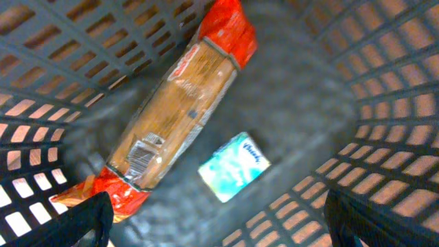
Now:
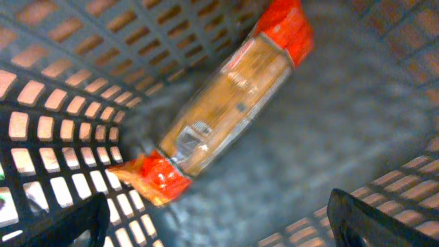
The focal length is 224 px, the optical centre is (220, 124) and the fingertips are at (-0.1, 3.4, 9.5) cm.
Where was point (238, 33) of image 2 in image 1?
[182, 35]
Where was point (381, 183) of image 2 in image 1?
[322, 172]
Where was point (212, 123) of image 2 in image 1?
[164, 134]
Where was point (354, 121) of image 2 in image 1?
[298, 116]
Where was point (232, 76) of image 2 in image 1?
[180, 84]
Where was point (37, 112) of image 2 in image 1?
out of view
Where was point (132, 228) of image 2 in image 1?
out of view
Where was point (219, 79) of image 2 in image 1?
[167, 88]
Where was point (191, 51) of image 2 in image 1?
[132, 57]
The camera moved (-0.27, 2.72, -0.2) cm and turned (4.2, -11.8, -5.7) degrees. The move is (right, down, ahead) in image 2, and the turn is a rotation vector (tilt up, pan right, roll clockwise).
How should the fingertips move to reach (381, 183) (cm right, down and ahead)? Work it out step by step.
Match in image 1: (322, 172)
Lens distortion: small
With the camera's turn undone = (322, 172) rotated by (-4.2, 11.8, 5.7) degrees = (380, 211)
Disparity in y = 211 - 183 = 28 px
Pixels from centre = 211 - 124 = 87 px
Depth = (focal length * move down - pixels from centre * move ahead) / disparity = (224 * 2.72 - 87 * (-0.2)) / 28 = (609.28 - (-17.4)) / 28 = 626.68 / 28 = 22.4 cm
Right of the camera ≈ 16.4 cm
Down from the camera ≈ 6.0 cm
Offset = (right, down, depth) - fingertips = (16.4, 6.0, 22.4) - (-0.1, 3.4, 9.5) = (16.5, 2.6, 12.9) cm
If I closed now, would that point be between the fingertips? no
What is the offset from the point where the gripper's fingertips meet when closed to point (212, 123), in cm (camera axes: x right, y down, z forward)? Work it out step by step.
Match in image 1: (164, 134)
Lens distortion: small
With the camera's turn undone = (164, 134) rotated by (-4.2, 11.8, 5.7) degrees = (210, 147)
Disparity in y = 147 - 123 = 24 px
Pixels from centre = 147 - 124 = 23 px
Depth = (focal length * move down - pixels from centre * move ahead) / disparity = (224 * 2.72 - 23 * (-0.2)) / 24 = (609.28 - (-4.6)) / 24 = 613.88 / 24 = 25.6 cm
Right of the camera = (x - centre x) * depth / focal length = (212 - 220) * 25.6 / 224 = -0.9 cm
Down from the camera = (y - centre y) * depth / focal length = (123 - 124) * 25.6 / 224 = -0.1 cm
Offset = (right, down, depth) - fingertips = (-0.9, -0.1, 25.6) - (-0.1, 3.4, 9.5) = (-0.8, -3.5, 16.1) cm
If I closed now, would that point be between the fingertips? no
